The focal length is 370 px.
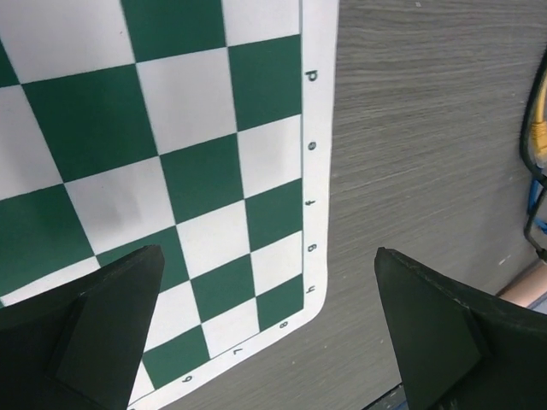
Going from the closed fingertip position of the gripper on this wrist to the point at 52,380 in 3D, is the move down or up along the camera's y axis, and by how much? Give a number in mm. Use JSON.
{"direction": "down", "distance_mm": 17}

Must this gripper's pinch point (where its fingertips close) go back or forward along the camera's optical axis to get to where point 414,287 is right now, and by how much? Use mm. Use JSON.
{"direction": "back", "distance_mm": 43}

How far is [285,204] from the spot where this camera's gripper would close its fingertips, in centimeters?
6.5

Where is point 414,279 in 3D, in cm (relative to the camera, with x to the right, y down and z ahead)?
(4.1, 2.2, 10.7)

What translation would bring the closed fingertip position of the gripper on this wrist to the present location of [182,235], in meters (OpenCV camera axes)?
(-0.042, -0.004, 0.032)

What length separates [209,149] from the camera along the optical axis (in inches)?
6.57

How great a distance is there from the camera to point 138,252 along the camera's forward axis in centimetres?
13.0

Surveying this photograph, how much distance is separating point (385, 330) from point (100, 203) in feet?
1.060

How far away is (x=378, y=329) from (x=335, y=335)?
69 millimetres

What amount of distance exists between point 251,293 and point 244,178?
0.273 ft

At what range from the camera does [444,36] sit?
0.709 ft

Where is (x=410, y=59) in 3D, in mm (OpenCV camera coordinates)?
(78, -83, 210)

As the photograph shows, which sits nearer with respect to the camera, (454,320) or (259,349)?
(454,320)

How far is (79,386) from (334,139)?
166mm

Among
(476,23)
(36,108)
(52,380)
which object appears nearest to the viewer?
(52,380)

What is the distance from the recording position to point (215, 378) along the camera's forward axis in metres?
0.256

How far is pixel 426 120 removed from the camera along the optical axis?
0.808 ft

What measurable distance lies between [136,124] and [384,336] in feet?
1.112

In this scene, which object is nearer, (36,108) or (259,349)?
(36,108)

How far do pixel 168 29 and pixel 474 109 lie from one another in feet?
0.766

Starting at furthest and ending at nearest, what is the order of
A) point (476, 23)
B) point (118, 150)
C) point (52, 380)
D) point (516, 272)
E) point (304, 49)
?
point (516, 272)
point (476, 23)
point (304, 49)
point (118, 150)
point (52, 380)

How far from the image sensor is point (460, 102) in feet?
0.846

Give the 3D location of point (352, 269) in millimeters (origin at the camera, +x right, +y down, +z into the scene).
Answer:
(61, 50, 284)

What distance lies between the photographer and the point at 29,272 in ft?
0.487

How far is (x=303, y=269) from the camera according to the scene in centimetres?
25.0

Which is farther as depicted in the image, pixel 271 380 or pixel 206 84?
pixel 271 380

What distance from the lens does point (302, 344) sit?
298 mm
